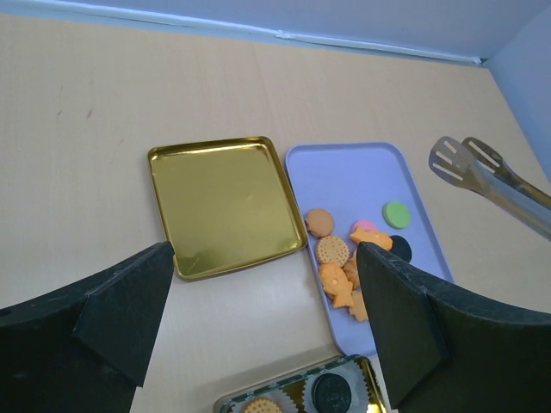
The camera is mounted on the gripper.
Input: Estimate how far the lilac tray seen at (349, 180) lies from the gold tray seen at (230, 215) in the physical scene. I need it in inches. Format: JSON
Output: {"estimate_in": 7.8}
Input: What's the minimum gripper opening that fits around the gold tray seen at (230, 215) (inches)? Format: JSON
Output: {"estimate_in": 6.9}
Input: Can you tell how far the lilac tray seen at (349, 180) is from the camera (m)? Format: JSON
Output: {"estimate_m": 0.520}
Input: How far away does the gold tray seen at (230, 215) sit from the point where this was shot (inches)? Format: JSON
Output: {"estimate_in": 17.1}
